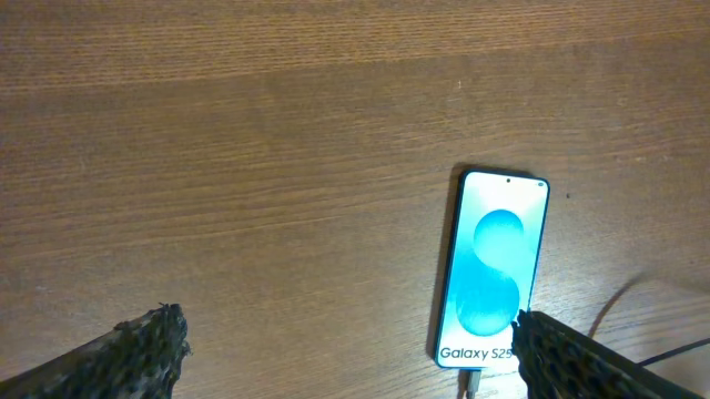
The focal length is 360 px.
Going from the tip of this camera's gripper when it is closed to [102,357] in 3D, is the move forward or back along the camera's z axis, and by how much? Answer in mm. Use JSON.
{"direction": "back", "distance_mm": 29}

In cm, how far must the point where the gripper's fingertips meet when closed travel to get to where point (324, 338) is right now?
18.9

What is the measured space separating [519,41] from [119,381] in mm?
314

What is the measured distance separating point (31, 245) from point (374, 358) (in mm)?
244

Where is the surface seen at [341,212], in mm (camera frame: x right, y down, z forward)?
(-10, 9, 263)

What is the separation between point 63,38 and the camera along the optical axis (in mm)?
216

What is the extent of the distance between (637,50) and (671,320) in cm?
25.3

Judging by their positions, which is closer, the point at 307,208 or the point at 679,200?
the point at 307,208

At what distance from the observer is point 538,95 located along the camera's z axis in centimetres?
28.6

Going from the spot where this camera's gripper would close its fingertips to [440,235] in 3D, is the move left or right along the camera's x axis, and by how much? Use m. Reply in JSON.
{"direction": "right", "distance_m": 0.067}

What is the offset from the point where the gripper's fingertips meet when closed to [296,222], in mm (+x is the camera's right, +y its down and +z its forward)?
(-41, -18, 162)

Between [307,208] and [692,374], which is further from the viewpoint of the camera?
[692,374]

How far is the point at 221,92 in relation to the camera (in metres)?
0.24

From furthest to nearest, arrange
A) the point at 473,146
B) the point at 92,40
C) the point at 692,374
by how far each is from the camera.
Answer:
the point at 692,374
the point at 473,146
the point at 92,40

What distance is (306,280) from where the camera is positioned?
263mm

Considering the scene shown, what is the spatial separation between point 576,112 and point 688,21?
0.13 metres

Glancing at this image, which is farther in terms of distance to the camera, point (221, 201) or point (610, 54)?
point (610, 54)

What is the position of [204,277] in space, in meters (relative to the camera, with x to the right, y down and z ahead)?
(-0.104, 0.053, 0.248)

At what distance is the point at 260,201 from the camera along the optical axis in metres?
0.25

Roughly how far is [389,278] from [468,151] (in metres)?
0.12

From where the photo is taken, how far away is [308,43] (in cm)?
24.6

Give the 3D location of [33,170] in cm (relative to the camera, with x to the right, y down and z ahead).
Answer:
(-19.9, -1.9, 22.0)

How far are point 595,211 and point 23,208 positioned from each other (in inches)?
16.60

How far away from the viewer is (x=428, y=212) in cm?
27.7

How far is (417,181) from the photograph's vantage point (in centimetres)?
27.2

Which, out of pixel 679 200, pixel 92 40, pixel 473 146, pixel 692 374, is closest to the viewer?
pixel 92 40

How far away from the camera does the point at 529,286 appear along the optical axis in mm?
292
